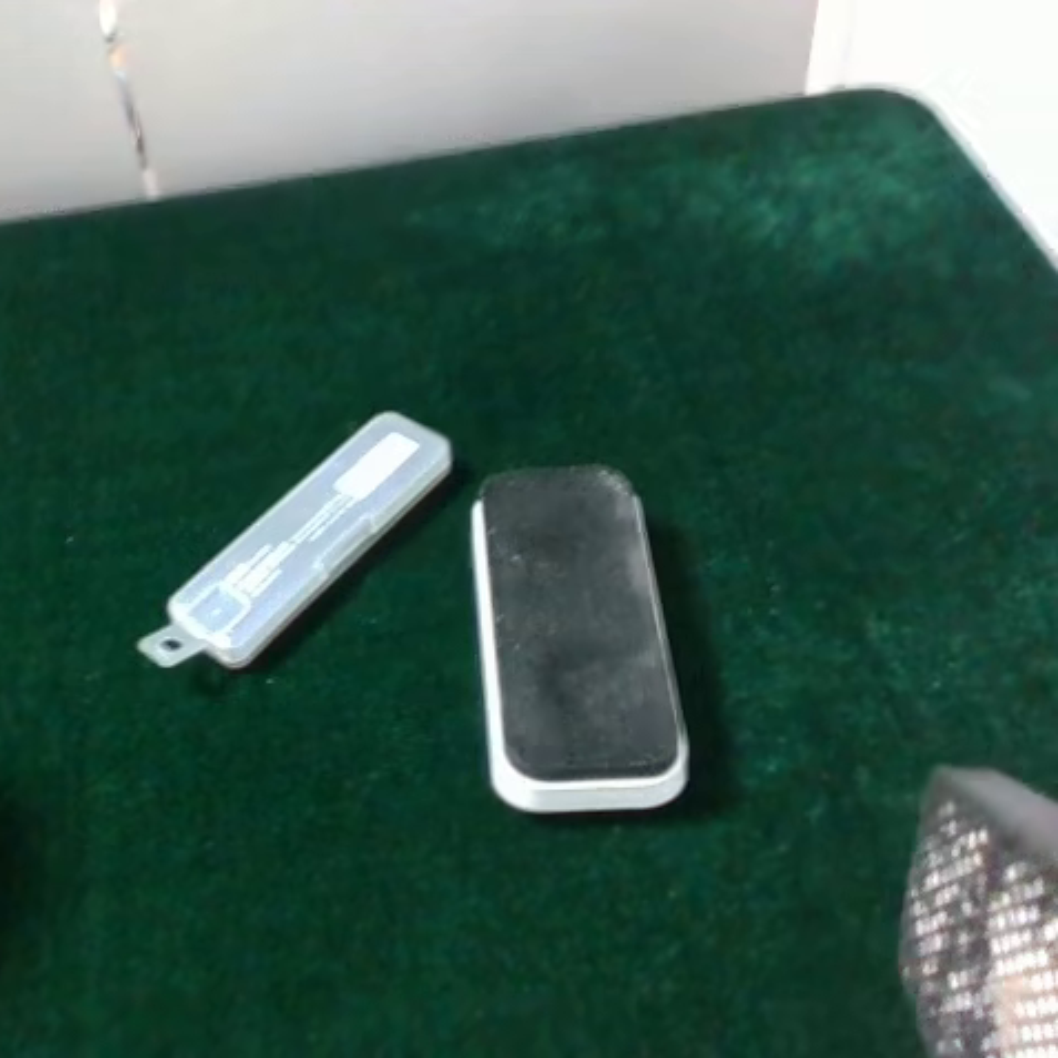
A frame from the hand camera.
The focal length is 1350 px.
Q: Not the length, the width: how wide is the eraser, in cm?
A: Approx. 6.1 centimeters.
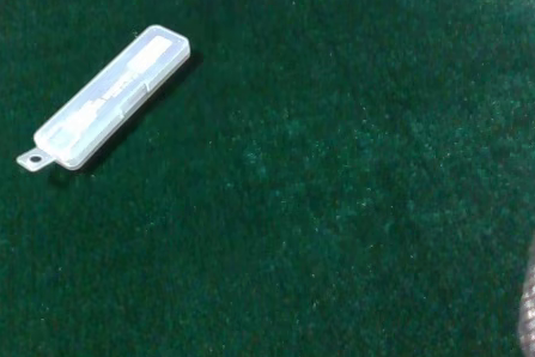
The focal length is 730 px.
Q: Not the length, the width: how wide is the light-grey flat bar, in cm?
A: Approx. 3.9 centimeters.
